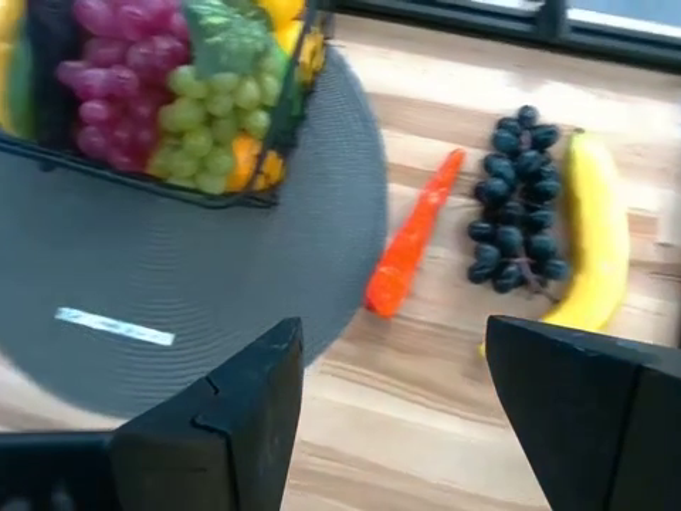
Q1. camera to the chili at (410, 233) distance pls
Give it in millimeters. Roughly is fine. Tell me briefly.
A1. About 350mm from the camera.

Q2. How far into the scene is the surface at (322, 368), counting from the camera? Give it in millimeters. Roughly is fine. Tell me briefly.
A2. About 361mm.

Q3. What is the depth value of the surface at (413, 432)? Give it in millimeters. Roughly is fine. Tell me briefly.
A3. The camera is 348mm from the surface at (413, 432).

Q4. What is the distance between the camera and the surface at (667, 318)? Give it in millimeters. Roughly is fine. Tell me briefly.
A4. About 341mm from the camera.

